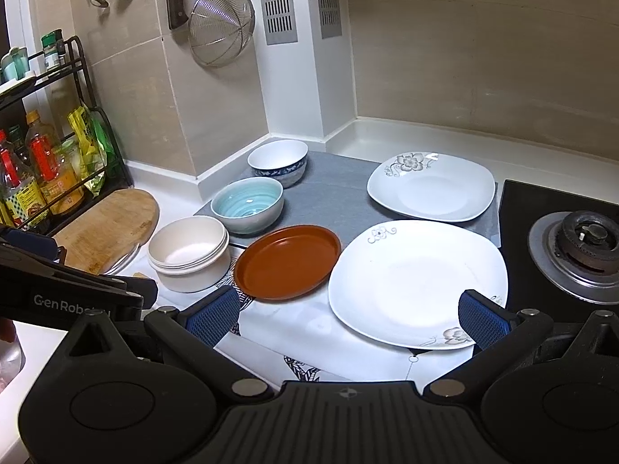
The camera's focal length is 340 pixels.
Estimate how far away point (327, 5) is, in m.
0.591
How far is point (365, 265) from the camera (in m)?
0.411
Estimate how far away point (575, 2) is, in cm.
43.4
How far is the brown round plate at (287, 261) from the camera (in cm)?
43.5
